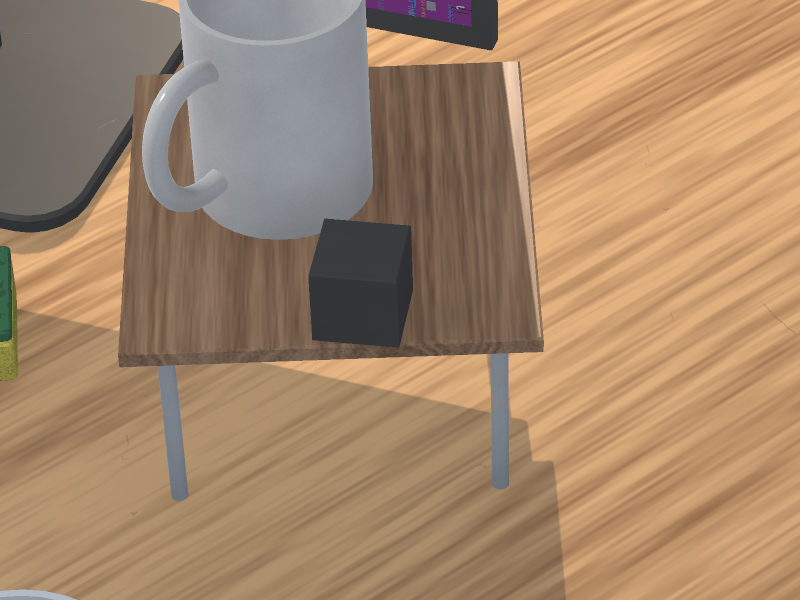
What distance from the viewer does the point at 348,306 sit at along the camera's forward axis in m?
1.207

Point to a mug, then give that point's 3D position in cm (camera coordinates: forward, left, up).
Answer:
[268,115], at (122.6, 5.1, 7.1)

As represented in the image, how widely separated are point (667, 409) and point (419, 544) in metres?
0.128

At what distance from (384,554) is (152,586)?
0.093 m

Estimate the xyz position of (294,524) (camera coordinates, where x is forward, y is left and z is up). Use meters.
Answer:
(1.281, 0.043, -0.090)

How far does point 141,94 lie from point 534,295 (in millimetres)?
209

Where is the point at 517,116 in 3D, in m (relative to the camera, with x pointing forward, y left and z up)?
(1.323, -0.049, 0.076)

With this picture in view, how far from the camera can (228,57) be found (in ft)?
3.977

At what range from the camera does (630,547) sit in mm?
1267

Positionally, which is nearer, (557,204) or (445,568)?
(445,568)

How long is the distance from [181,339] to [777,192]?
33.2cm

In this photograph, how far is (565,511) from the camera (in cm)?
128.3

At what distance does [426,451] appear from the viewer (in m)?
1.311

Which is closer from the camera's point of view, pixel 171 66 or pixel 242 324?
pixel 242 324

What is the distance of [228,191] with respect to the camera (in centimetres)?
125.9

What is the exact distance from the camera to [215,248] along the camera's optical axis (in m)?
1.265

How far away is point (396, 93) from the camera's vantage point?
1.337 meters

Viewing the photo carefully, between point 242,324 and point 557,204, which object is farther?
point 557,204
